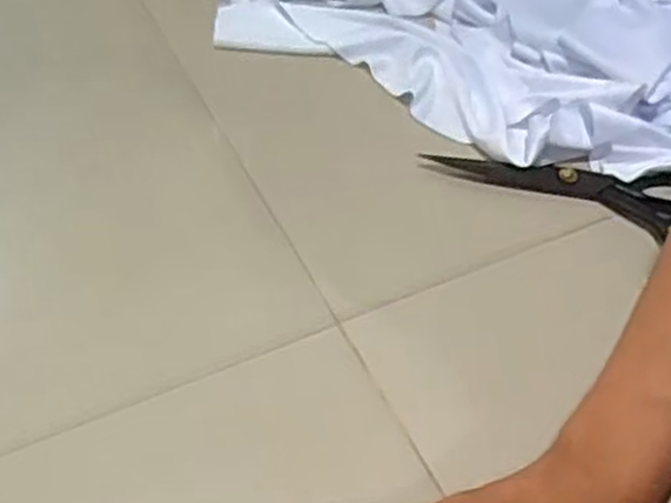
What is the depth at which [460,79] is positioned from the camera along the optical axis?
2.206ft

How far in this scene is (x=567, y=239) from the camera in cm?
59.0

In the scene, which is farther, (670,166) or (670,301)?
(670,166)

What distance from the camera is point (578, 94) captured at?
632 millimetres

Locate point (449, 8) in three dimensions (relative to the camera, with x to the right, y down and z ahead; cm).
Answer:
(9.4, -20.0, 72.1)

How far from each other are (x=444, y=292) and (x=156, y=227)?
19.8cm

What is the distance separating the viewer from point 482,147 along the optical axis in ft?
2.054

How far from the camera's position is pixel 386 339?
0.528 metres

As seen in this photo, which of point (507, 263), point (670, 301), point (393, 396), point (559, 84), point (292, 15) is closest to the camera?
point (670, 301)

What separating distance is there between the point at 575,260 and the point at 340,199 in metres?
0.175

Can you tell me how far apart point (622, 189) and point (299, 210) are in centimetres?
23.1

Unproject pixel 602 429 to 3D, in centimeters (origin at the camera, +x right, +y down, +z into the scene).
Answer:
(12.7, 8.5, 41.1)

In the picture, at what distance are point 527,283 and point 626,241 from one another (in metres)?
0.080

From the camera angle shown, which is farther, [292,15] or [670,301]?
[292,15]

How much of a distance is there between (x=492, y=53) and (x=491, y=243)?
18.1 cm

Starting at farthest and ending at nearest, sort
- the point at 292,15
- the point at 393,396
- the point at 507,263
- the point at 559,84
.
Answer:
the point at 292,15 → the point at 559,84 → the point at 507,263 → the point at 393,396

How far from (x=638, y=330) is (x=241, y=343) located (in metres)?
0.267

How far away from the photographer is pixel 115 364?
0.583 metres

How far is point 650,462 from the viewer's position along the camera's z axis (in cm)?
39.4

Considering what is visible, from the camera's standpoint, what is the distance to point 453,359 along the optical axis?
524 millimetres

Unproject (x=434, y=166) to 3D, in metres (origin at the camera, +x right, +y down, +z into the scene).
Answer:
(0.070, -0.061, 0.620)

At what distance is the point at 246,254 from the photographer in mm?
578

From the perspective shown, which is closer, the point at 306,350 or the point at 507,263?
the point at 306,350
